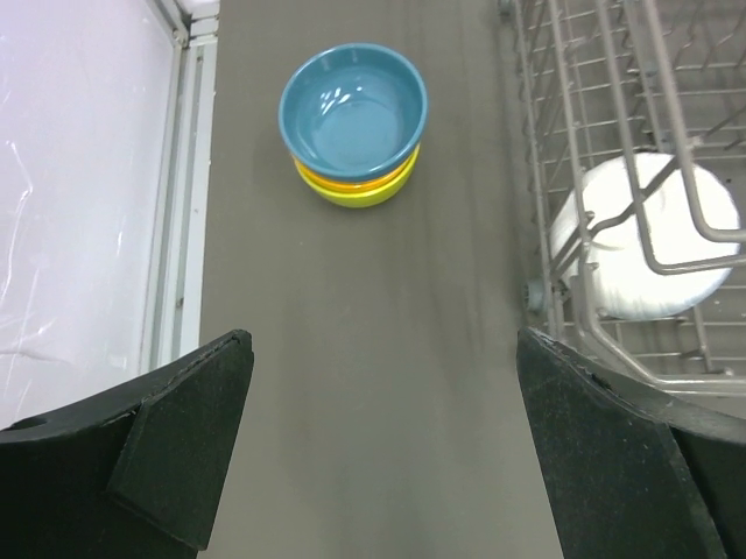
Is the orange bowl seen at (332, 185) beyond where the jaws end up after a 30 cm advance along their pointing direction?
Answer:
No
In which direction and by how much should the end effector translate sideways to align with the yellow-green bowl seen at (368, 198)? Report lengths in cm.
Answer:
Left: 1.2 cm
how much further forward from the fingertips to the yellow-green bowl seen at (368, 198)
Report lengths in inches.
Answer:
Around 8.6 in
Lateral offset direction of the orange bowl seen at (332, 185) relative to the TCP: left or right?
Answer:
Left
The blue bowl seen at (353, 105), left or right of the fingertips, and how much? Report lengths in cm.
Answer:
Left: 2.6 cm
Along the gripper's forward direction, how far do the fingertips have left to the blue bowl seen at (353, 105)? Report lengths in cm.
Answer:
Around 28.4 cm
